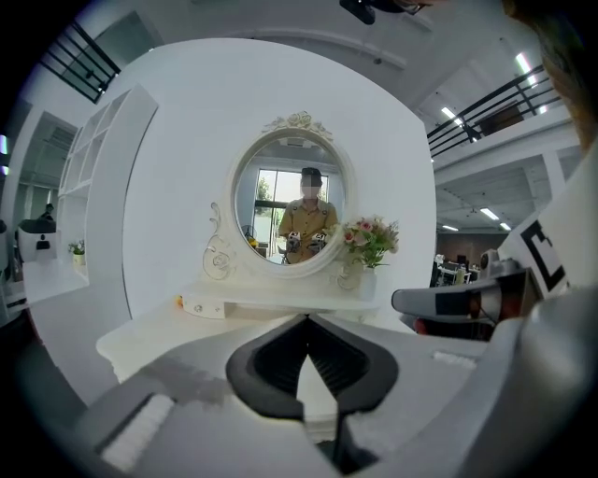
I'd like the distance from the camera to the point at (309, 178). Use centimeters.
~55.3 centimeters

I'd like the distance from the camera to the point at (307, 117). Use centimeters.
~48.0 centimeters

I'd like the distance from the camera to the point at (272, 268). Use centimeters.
~51.8 centimeters

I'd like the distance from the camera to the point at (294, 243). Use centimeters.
~55.4 centimeters

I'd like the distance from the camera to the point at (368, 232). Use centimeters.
~40.4 centimeters

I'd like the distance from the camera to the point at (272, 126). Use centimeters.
~47.9 centimeters

